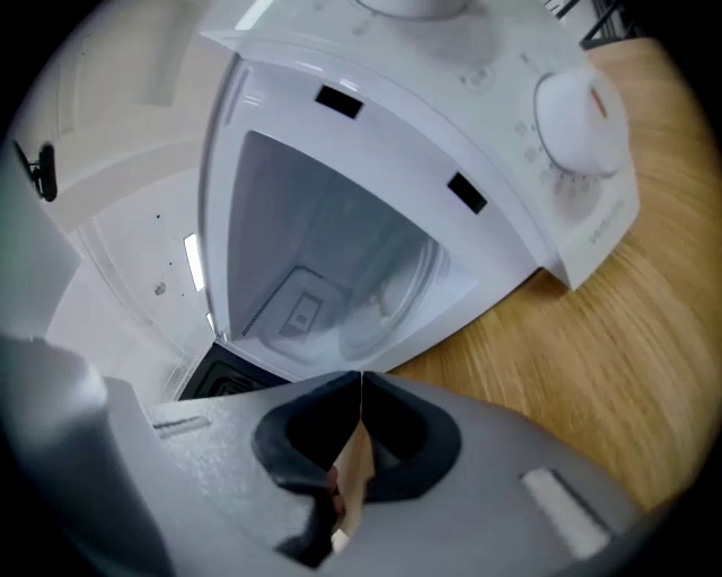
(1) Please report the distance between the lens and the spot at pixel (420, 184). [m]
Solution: 0.076 m
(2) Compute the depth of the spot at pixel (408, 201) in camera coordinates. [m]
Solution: 0.083 m
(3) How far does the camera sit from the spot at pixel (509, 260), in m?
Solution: 0.091 m
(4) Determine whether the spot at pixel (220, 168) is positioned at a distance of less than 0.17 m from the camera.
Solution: yes
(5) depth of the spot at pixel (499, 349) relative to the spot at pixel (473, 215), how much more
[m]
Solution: 0.029 m
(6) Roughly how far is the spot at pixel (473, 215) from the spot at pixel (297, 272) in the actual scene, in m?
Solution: 0.402 m
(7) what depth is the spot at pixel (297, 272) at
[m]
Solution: 0.413 m
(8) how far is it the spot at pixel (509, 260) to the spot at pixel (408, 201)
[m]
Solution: 0.078 m
